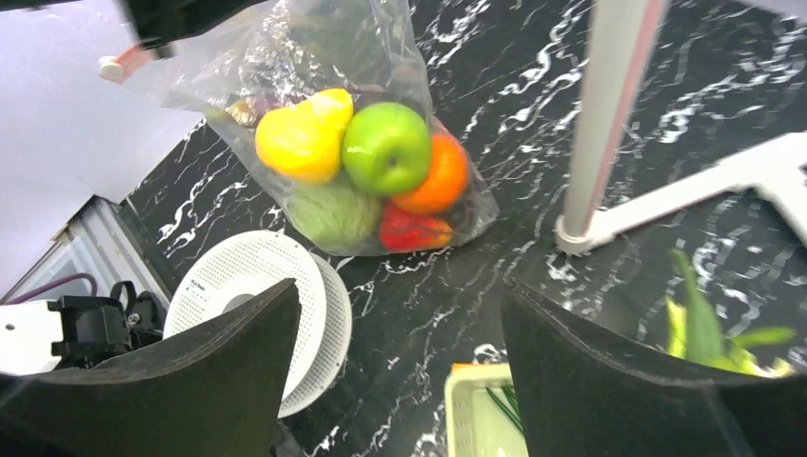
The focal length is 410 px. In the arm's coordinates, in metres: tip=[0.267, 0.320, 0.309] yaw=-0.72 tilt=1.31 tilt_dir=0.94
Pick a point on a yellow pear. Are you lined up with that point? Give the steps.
Yellow pear: pixel (301, 129)
Where the gripper would land if it went straight down: (489, 367)
Gap right in the image ≈ -0.110 m
Gap up in the image ≈ 0.165 m
Image right, in the arm's axes = (cos(yaw), sin(yaw)) = (cos(-0.72), sin(-0.72)) = (0.752, -0.659)
Image up, in the arm's axes = (-sin(yaw), cos(yaw)) = (0.659, 0.752)
Move = gap right × image right + gap up × image up = -0.110 × (0.752, -0.659) + 0.165 × (0.659, 0.752) = (0.026, 0.197) m
Goal = tip + move = (0.267, 0.320) + (0.026, 0.197) = (0.293, 0.517) m
Distance to move = √(0.026² + 0.197²) = 0.199 m
Lined up (within 0.02 m)? 0.199 ≥ 0.02, so no
